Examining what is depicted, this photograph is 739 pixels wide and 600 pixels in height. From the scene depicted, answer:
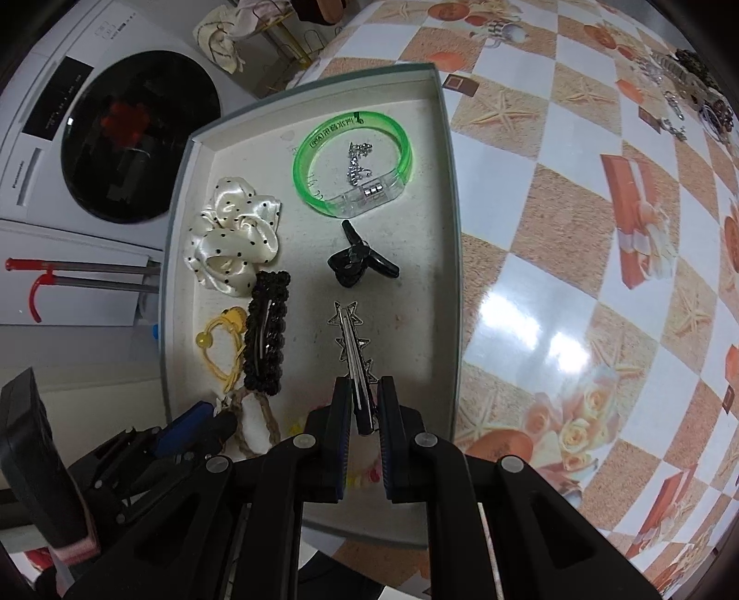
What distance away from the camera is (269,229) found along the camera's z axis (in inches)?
6.50

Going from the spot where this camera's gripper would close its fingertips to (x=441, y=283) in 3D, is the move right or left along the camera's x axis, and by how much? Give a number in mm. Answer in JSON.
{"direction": "right", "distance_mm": 43}

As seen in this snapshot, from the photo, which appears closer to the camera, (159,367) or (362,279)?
(362,279)

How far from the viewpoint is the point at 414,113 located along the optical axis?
15.6 cm

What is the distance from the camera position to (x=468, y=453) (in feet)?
0.484

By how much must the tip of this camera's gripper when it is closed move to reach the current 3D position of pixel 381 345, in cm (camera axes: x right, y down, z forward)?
(1.0, -1.9, 3.2)

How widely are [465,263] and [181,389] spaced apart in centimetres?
23.6

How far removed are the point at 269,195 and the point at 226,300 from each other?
0.084m

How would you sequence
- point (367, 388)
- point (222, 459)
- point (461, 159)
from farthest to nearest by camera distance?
point (461, 159), point (367, 388), point (222, 459)

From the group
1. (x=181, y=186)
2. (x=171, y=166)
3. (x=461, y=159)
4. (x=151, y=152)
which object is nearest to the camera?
(x=461, y=159)

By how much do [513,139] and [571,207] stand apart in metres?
0.058

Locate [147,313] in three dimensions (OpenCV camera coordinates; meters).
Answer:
(-0.720, -0.005, 0.753)

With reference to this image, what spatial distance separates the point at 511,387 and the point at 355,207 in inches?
5.44

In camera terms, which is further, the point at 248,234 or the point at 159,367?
the point at 159,367

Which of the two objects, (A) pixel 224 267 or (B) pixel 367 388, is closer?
(B) pixel 367 388

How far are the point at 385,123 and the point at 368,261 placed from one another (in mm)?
93

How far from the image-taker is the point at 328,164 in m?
0.173

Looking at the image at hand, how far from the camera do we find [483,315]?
148 mm

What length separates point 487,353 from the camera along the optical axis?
14.7 cm

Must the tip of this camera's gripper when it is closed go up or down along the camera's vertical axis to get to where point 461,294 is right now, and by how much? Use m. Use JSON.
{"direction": "up", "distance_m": 0.046}

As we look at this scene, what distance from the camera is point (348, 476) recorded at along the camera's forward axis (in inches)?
6.49

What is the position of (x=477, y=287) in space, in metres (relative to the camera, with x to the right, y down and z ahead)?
(0.064, -0.015, 0.150)

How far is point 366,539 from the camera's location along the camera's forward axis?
5.14 inches

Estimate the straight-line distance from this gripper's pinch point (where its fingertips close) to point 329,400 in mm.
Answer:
49

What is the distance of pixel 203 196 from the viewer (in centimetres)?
21.4

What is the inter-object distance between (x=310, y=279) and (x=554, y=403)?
167 mm

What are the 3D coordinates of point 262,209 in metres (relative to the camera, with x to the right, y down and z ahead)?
(-0.063, -0.067, 0.163)
